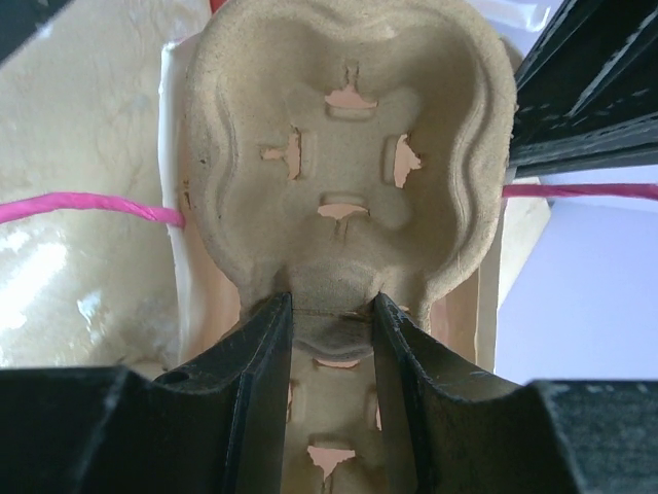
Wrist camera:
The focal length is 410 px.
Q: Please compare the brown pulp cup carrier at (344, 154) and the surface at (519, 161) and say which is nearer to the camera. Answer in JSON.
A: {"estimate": "surface at (519, 161)"}
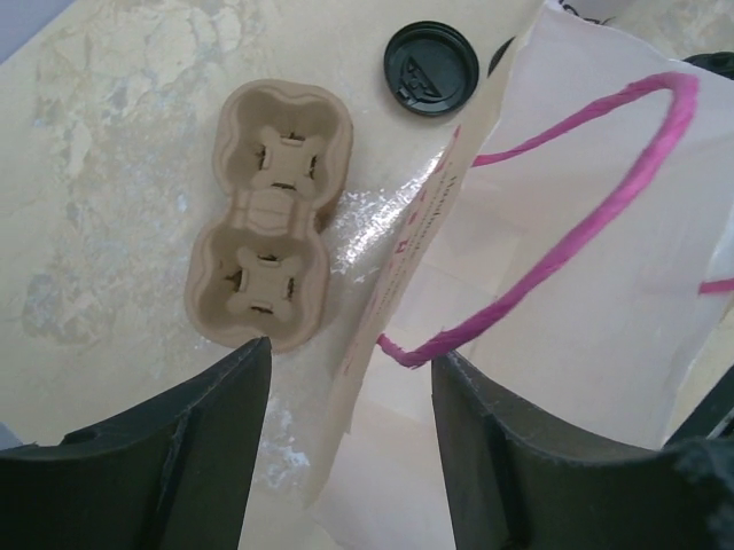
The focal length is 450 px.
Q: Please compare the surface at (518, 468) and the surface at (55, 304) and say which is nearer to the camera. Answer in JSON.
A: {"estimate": "surface at (518, 468)"}
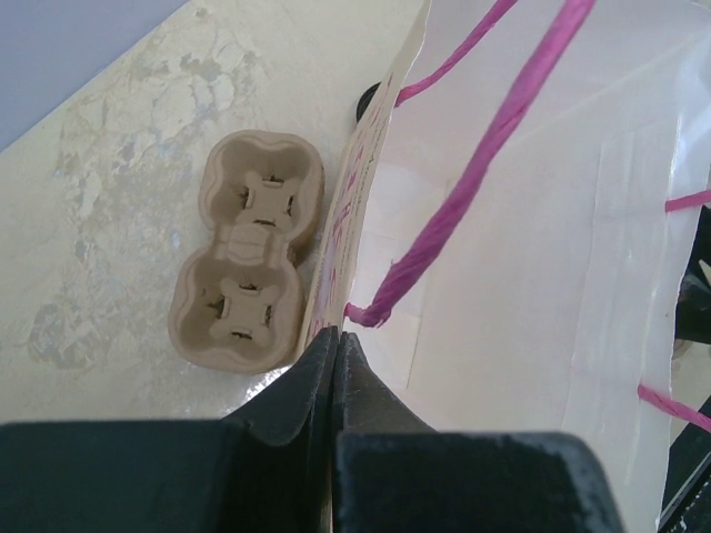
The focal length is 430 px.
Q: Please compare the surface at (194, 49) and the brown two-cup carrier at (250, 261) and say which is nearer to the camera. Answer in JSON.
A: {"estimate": "brown two-cup carrier at (250, 261)"}
